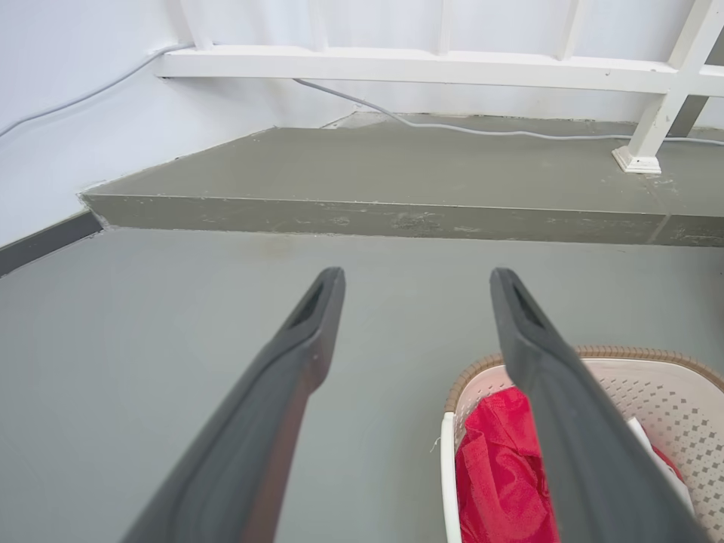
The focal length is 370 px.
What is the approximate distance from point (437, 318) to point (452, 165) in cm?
31.0

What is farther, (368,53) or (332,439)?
(368,53)

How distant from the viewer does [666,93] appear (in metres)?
0.543

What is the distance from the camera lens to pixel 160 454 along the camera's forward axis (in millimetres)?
467

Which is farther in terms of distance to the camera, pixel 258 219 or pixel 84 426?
pixel 258 219

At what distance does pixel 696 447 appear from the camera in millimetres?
340

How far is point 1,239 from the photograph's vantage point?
0.660 meters

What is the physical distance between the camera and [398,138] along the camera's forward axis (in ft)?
2.497

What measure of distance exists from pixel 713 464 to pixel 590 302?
0.267 m

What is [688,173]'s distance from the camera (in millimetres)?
631

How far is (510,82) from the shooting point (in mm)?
562

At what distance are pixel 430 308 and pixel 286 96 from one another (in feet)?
1.787

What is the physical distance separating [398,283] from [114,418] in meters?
0.423

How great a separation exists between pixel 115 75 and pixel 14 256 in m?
0.365

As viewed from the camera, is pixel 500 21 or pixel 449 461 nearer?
pixel 449 461

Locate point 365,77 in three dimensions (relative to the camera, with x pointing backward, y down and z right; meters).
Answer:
(-0.592, -0.316, 0.006)

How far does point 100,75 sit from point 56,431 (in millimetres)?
515

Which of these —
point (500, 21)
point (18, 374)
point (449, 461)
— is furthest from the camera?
point (500, 21)

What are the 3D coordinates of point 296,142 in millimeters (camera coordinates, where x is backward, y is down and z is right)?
(-771, -265, -134)

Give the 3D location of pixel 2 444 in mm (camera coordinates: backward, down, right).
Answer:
(-489, 216, -448)

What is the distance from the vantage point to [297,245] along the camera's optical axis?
2.221 ft

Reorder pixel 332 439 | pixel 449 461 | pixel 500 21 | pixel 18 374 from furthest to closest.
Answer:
1. pixel 500 21
2. pixel 18 374
3. pixel 332 439
4. pixel 449 461

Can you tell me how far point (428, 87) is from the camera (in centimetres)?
83.0
